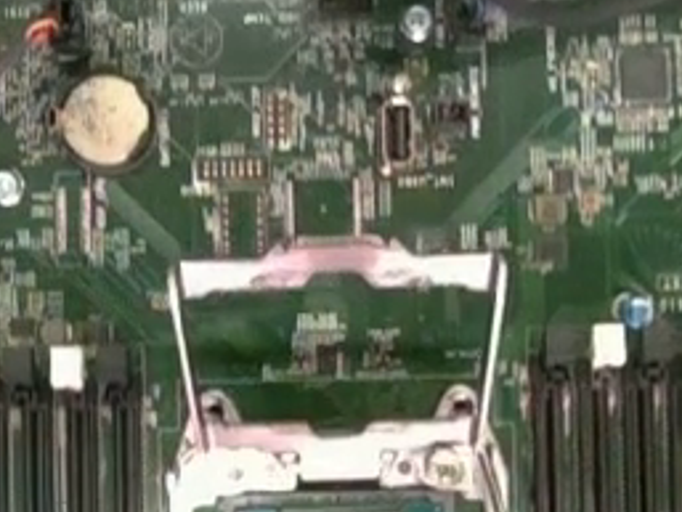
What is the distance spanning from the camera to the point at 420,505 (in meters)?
0.23

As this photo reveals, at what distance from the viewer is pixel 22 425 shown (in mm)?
235

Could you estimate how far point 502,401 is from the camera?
24.1 centimetres

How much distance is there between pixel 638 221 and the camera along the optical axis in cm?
24.2

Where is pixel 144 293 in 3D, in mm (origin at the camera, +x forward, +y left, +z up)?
(239, 45, -8)

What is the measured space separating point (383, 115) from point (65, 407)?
9.5 cm

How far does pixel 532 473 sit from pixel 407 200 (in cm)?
6.7

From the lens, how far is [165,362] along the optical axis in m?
0.24

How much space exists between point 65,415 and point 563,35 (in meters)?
0.14

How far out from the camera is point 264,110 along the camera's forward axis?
24.0cm

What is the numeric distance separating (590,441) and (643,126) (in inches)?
2.85

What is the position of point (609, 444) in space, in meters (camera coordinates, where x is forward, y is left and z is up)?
(0.238, -0.059, -0.042)

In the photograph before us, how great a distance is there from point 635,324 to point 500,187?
1.67 inches

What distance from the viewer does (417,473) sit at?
0.23 metres

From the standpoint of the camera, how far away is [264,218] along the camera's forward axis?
0.786 ft

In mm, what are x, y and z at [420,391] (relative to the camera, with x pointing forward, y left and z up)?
(240, -18, -30)

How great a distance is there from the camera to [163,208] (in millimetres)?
239

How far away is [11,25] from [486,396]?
5.41 inches
